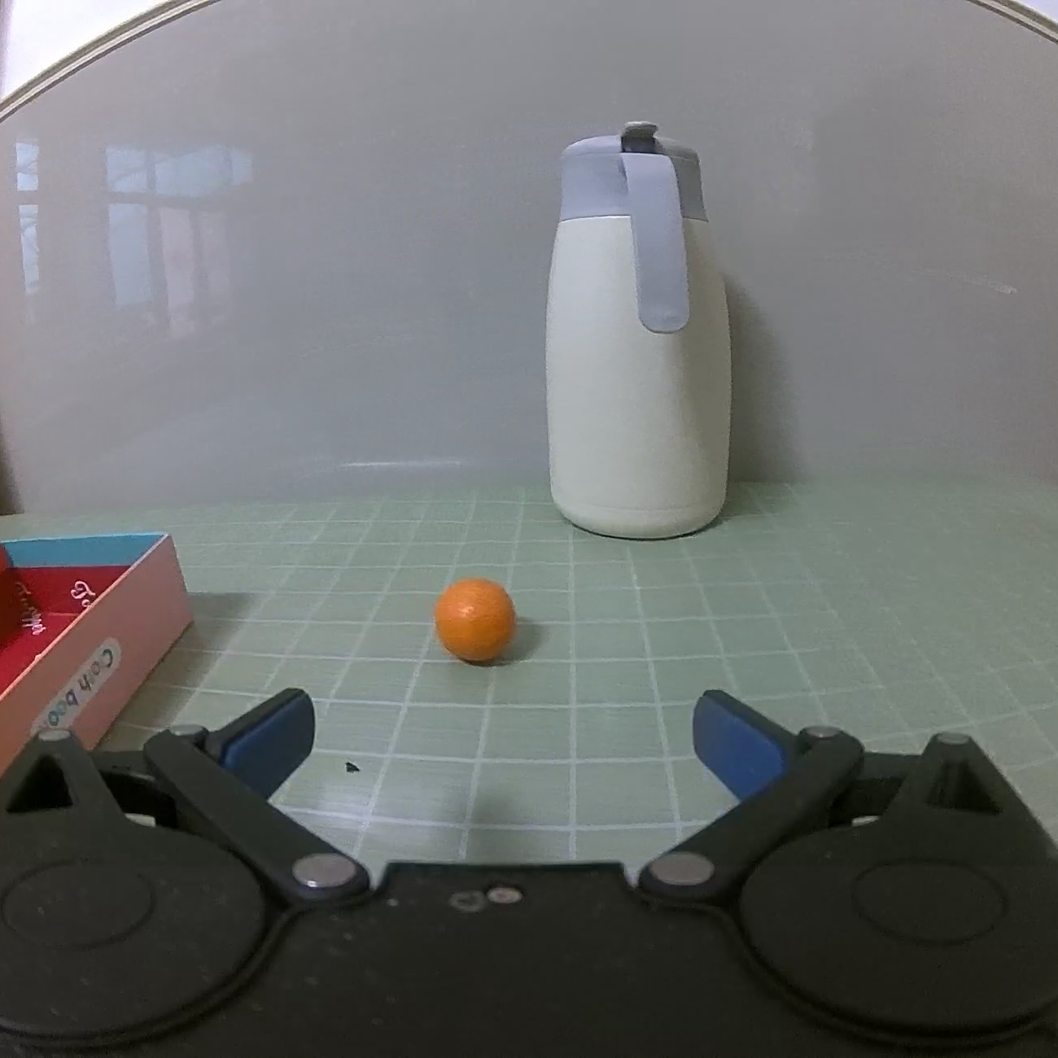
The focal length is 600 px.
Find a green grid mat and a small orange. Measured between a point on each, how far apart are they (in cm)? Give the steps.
Green grid mat: at (845, 652), depth ≈ 26.9 cm
Small orange: at (475, 621), depth ≈ 27.4 cm
Difference across the image ≈ 18.6 cm
Depth difference = 27.4 - 26.9 = 0.5 cm
Distance = sqrt(difference across the image^2 + depth difference^2) = sqrt(18.6^2 + 0.5^2) = 18.6 cm
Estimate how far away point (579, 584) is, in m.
0.353
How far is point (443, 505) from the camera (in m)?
0.479
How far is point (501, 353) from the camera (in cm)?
48.2
